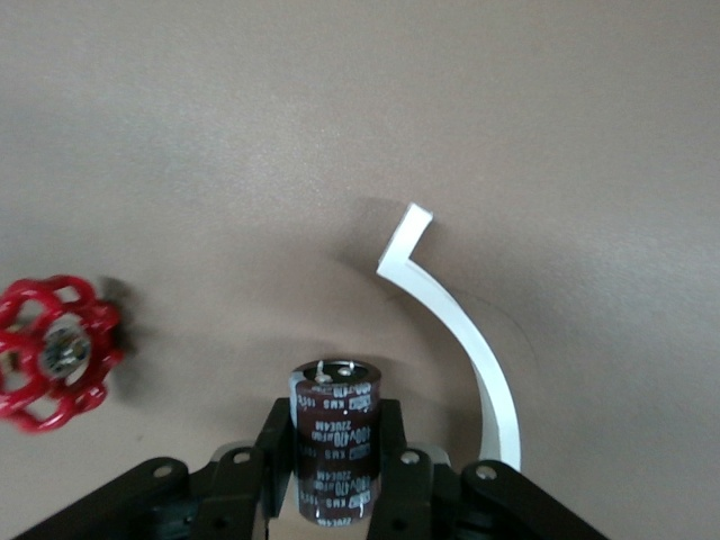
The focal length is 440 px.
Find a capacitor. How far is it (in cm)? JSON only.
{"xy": [333, 393], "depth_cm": 13.4}
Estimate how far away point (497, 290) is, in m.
0.17
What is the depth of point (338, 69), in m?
0.16
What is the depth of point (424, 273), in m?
0.16
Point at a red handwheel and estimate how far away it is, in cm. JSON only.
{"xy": [63, 353], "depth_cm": 13.8}
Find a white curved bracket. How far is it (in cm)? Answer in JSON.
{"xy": [501, 430], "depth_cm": 15.0}
